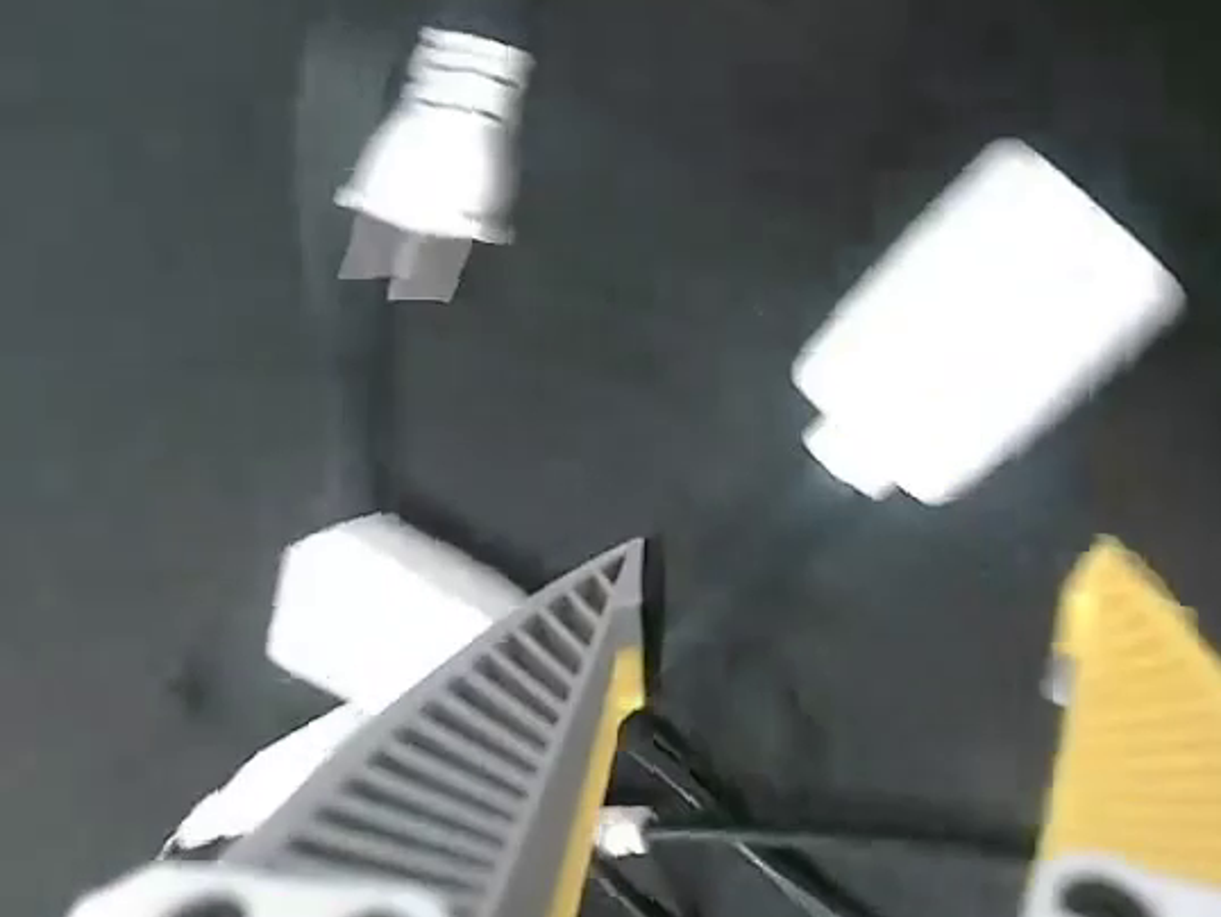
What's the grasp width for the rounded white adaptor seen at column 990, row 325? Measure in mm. approx. 39 mm
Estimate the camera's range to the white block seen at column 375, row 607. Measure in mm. approx. 207 mm
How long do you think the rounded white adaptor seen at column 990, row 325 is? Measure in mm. approx. 62 mm
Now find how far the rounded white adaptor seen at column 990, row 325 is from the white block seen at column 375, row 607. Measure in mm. approx. 131 mm
